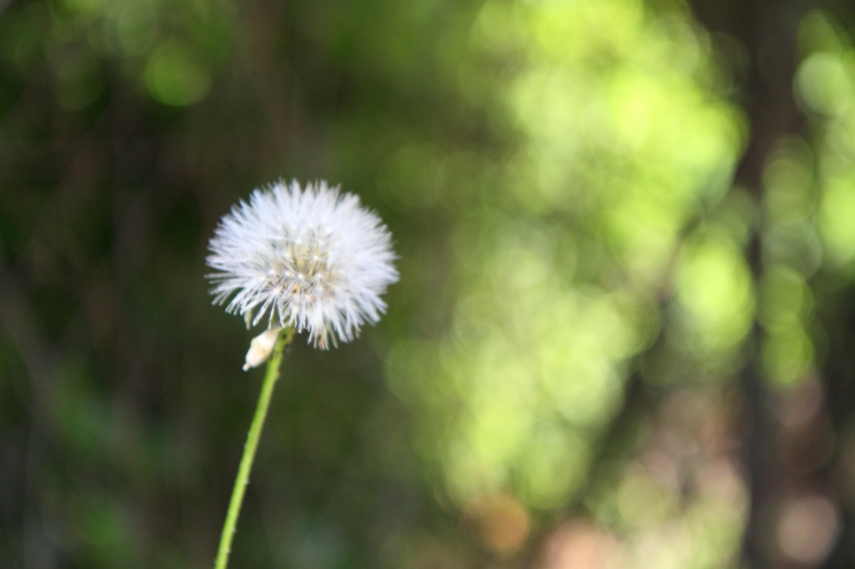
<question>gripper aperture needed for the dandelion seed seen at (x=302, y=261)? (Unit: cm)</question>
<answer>3.5</answer>
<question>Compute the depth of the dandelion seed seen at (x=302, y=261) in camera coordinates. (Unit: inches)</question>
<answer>7.6</answer>
